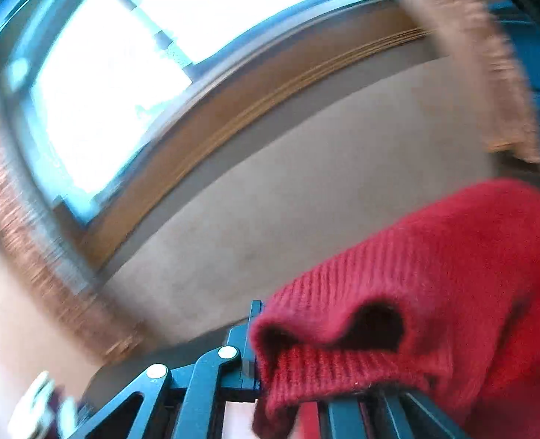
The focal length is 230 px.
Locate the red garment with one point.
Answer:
[398, 313]

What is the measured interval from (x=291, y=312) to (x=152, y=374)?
5.6 centimetres

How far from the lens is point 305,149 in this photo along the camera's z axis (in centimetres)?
52.1

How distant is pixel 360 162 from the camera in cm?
50.1

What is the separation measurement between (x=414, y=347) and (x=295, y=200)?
52.0cm

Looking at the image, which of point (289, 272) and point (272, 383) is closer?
point (272, 383)

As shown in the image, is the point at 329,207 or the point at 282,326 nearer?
the point at 282,326

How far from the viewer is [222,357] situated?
0.239 ft

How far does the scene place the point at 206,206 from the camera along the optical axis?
0.61m

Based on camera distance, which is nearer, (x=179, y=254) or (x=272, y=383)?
(x=272, y=383)

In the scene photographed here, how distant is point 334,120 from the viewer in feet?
1.56

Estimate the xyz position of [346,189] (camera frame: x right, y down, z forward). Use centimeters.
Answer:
(18.5, -7.4, 53.6)

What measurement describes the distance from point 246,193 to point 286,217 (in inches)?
4.65

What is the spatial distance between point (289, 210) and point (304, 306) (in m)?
0.51

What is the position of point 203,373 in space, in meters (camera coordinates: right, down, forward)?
(-0.023, 0.051, 0.063)

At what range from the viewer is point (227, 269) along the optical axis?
66.8 centimetres

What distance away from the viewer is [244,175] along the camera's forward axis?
1.866 ft

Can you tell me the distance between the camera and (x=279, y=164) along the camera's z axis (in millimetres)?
547
